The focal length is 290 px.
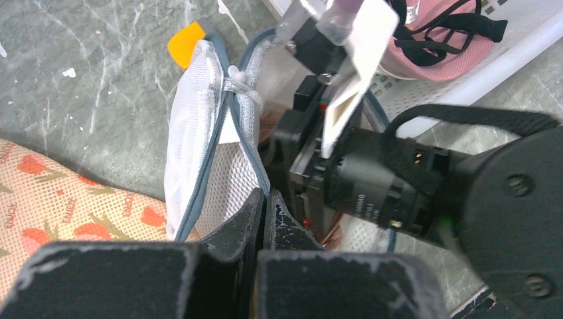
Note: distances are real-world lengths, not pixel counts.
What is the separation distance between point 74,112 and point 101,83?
41 millimetres

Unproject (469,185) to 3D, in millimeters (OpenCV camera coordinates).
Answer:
(66, 8, 100)

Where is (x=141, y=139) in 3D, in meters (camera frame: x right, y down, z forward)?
(-0.145, -0.022, 0.297)

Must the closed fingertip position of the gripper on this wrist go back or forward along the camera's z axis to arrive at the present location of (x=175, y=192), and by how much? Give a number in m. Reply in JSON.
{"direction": "forward", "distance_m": 0.027}

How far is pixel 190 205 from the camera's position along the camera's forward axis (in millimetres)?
163

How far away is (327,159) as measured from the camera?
5.87 inches

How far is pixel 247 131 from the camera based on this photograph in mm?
155

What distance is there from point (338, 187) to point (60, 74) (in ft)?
1.030

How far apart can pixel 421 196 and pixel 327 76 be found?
0.260 ft

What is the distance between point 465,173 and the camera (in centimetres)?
11.1

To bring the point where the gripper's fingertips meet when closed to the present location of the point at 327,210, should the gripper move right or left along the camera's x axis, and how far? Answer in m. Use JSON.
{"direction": "right", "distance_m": 0.034}

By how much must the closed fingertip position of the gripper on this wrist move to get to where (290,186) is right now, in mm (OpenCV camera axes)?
(12, -3, 16)

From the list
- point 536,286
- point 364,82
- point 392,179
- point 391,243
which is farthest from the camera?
point 391,243

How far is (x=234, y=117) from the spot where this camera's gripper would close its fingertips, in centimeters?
4.6

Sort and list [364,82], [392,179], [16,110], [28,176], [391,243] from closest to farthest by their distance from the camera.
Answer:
[364,82]
[392,179]
[391,243]
[28,176]
[16,110]

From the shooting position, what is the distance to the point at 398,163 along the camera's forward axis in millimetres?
151

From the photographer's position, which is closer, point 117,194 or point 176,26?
point 117,194

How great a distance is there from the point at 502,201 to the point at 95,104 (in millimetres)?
342

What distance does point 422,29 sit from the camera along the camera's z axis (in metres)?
0.258

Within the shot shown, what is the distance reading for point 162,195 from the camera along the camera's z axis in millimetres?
291

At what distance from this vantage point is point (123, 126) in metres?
0.296

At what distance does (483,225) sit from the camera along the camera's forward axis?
9.3cm

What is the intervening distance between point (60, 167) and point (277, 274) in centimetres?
30.5

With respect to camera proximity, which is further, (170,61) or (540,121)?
(170,61)

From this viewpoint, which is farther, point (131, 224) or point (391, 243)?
point (131, 224)

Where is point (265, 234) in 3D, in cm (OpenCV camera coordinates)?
(-0.5, 2.3, 8.9)

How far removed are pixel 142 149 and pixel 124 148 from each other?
0.018m
